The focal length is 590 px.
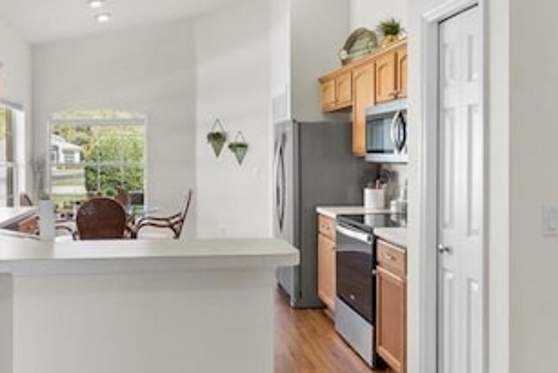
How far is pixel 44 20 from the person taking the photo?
6.36 meters

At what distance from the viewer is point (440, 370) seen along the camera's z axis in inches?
123

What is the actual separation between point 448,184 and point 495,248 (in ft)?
1.93

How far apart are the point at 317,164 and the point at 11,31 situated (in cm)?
393

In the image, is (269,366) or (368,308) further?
(368,308)

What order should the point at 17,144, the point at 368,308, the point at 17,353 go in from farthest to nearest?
the point at 17,144 → the point at 368,308 → the point at 17,353

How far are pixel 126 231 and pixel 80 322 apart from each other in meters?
2.60

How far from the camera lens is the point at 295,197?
5.50 metres

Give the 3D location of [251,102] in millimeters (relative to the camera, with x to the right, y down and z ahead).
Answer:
(-371, -1081, 7513)

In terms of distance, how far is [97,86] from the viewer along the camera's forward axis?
25.3 ft

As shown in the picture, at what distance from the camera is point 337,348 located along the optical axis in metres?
4.46

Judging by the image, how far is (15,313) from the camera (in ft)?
6.40

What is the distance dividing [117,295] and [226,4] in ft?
20.1

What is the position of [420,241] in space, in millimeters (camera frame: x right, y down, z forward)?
(717, 277, 3137)

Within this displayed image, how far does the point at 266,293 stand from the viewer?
217 centimetres

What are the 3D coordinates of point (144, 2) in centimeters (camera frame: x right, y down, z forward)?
(-155, -210, 651)

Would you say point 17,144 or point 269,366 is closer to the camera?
point 269,366

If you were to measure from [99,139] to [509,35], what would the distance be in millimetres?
6463

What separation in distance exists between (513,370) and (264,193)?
5082 mm

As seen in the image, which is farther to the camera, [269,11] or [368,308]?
[269,11]

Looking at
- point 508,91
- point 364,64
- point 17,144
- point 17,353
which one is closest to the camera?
point 17,353

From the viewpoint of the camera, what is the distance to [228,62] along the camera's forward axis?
769 centimetres

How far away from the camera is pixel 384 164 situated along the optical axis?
18.1ft
